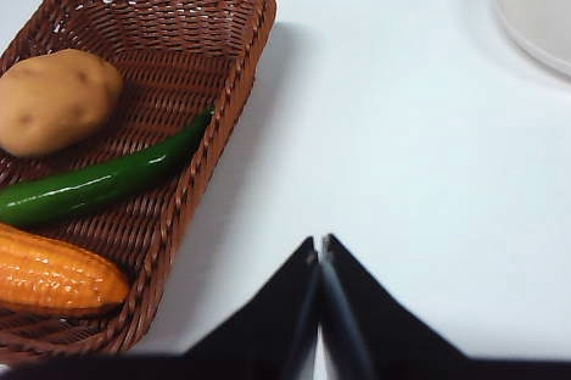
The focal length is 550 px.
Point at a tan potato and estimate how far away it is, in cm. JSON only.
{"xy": [54, 101], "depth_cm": 35.2}
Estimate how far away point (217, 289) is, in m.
0.34
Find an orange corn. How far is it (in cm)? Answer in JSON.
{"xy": [21, 269], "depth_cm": 29.5}
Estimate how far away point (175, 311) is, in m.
0.33
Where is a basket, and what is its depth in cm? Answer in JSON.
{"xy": [233, 91], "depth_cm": 34.8}
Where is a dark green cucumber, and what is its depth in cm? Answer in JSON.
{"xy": [94, 184], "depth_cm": 34.2}
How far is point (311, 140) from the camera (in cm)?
39.6
